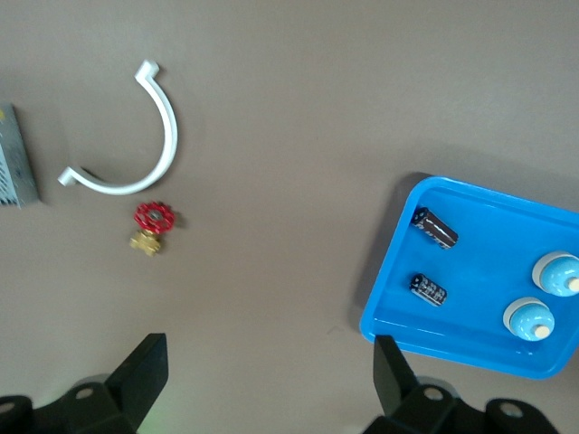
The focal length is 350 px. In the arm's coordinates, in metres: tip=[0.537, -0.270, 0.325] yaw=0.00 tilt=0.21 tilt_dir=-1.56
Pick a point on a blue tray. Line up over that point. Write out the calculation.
Blue tray: pixel (390, 298)
Where the gripper would land: (283, 195)
Error right in the image ≈ 0.157 m
Error up in the image ≈ -0.164 m
Image right, in the arm's axes = (cos(yaw), sin(yaw)) = (cos(0.00), sin(0.00)) = (1.000, 0.000)
Image up, in the arm's axes = (-sin(yaw), cos(yaw)) = (0.000, 1.000)
Move = error right × image right + error up × image up = 0.157 × (1.000, 0.000) + (-0.164) × (0.000, 1.000) = (0.157, -0.164) m
Target = tip + move = (0.537, -0.270) + (0.157, -0.164) = (0.694, -0.434) m
Distance to move = √(0.157² + (-0.164)²) = 0.227 m
Lined up before the move (within 0.02 m)? 0.227 ≥ 0.02, so no
